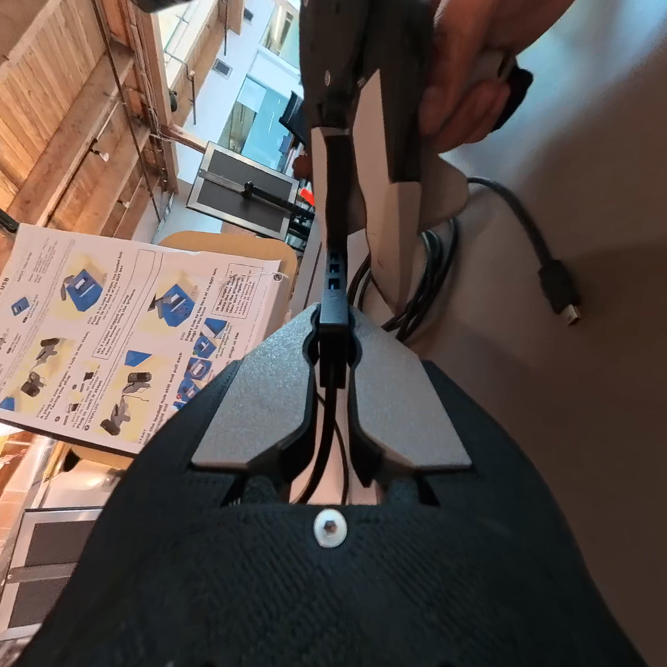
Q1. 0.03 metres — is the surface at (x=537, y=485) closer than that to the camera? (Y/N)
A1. N

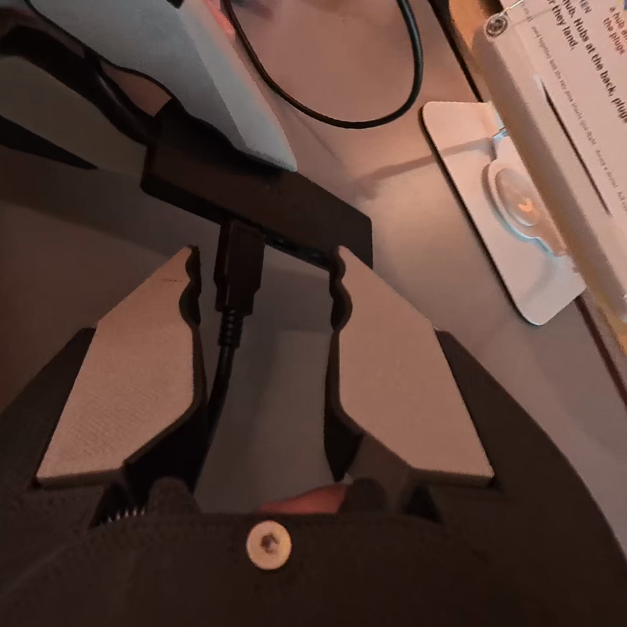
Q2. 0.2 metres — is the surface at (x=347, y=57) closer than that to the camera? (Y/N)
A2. N

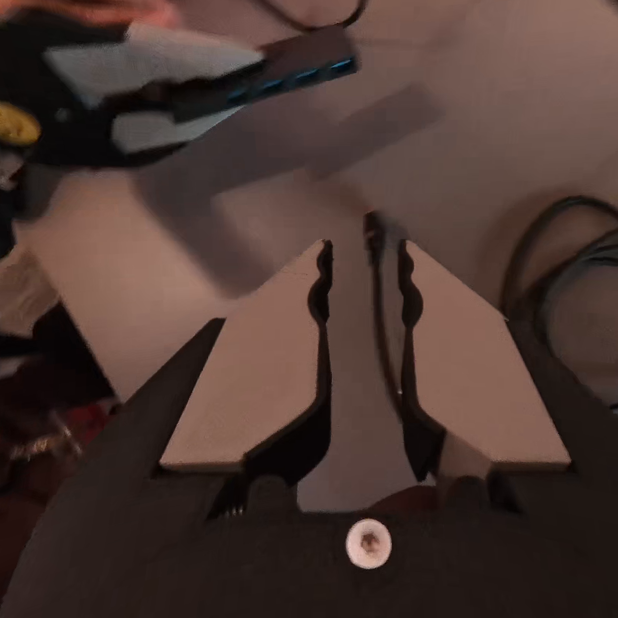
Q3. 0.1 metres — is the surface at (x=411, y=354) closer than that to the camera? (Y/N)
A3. Y

